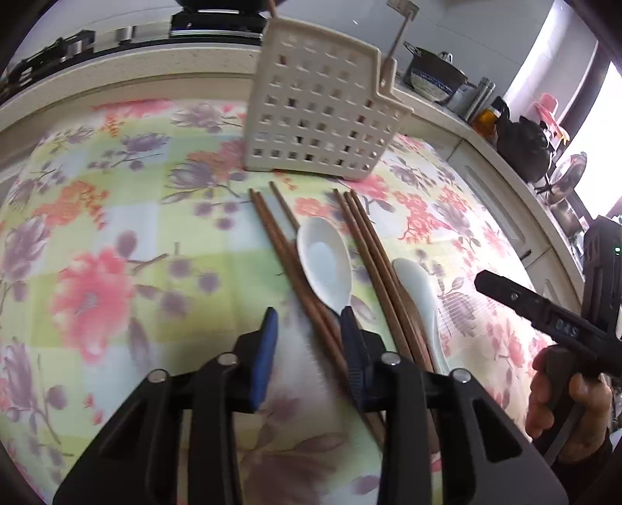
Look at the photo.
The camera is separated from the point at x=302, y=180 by 23.5 centimetres.
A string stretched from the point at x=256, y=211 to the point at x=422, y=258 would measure 16.9 centimetres.
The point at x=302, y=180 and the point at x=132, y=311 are 19.2 centimetres apart.
